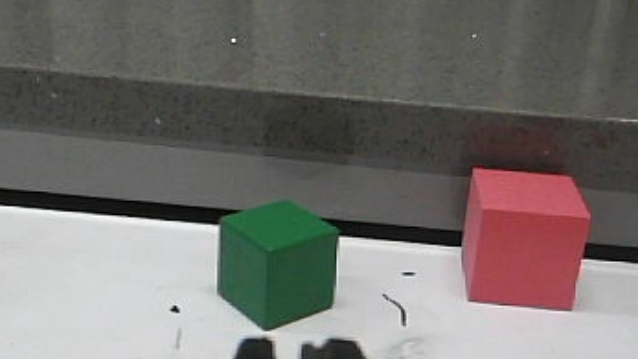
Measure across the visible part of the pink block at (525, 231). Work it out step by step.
Physical size ≈ 8.0 cm
Edges: (519, 305), (531, 173)
Size in pixels = √((531 − 519)² + (305 − 173)²) = 133 px
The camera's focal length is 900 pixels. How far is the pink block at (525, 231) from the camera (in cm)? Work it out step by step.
Distance from the camera = focal length × physical size ÷ size in pixels = 900 × 8.0 ÷ 133 = 54.1 cm
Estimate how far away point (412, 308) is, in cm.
51.3
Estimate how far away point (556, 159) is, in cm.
56.0
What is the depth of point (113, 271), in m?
0.53
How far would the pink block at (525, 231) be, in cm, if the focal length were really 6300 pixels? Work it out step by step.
Distance from the camera = focal length × physical size ÷ size in pixels = 6300 × 8.0 ÷ 133 = 378.9 cm
